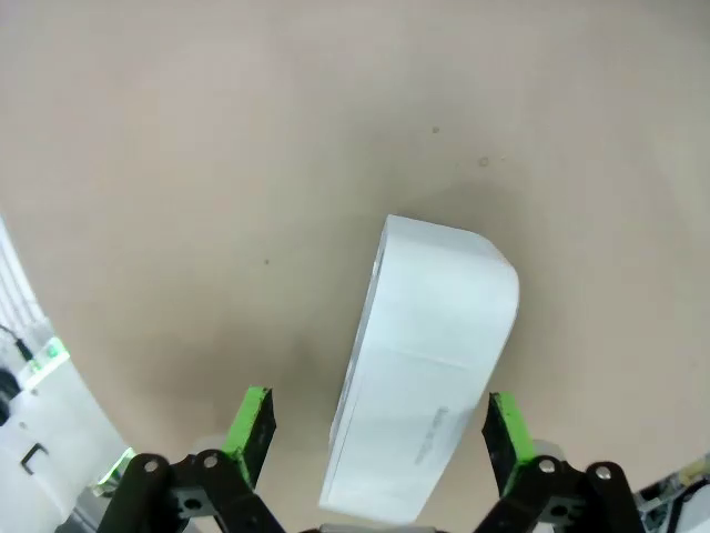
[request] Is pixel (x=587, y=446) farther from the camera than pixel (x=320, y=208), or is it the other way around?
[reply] Pixel (x=587, y=446).
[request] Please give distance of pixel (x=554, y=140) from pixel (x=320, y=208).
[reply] 11.6 cm.
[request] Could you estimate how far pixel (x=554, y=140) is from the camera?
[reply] 16.4 cm.
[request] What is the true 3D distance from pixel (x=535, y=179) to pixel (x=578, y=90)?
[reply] 5.0 cm.
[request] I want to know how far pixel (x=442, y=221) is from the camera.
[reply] 18.1 cm.
